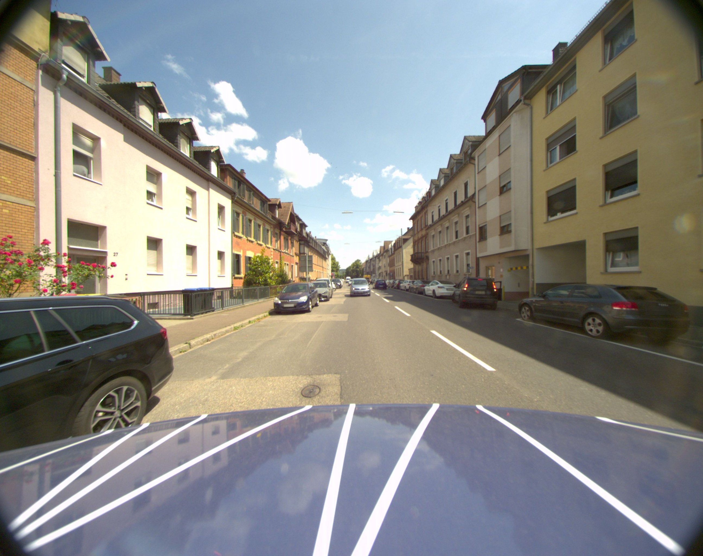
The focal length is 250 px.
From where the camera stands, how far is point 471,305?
1295cm

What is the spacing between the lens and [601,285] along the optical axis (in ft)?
33.2

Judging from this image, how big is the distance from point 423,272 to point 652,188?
2909 centimetres

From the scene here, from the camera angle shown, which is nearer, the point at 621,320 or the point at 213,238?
the point at 621,320

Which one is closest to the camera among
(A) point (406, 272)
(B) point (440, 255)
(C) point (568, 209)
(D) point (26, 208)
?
(D) point (26, 208)

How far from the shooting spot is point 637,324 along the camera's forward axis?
563 cm

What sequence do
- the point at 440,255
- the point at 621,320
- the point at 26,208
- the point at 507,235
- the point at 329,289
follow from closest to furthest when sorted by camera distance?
1. the point at 621,320
2. the point at 26,208
3. the point at 507,235
4. the point at 329,289
5. the point at 440,255

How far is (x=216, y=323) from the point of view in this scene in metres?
9.22

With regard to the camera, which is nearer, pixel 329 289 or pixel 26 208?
pixel 26 208

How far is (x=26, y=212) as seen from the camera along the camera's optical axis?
689 centimetres

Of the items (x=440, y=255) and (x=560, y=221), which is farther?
(x=440, y=255)

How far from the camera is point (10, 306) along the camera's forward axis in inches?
215

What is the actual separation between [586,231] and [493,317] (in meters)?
5.49

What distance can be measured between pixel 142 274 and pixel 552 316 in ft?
50.8

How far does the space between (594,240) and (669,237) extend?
2.52m

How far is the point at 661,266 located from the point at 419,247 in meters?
31.7

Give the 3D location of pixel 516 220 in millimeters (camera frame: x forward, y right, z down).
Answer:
(14655, 9706, -3578)

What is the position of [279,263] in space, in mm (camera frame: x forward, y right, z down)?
(28748, -8535, -2040)

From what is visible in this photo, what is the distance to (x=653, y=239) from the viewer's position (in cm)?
834

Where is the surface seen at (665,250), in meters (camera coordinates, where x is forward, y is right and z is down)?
(8.05, 10.18, -0.99)

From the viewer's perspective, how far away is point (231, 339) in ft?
24.1

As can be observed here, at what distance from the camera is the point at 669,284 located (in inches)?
313

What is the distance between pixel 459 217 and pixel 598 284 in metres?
14.8
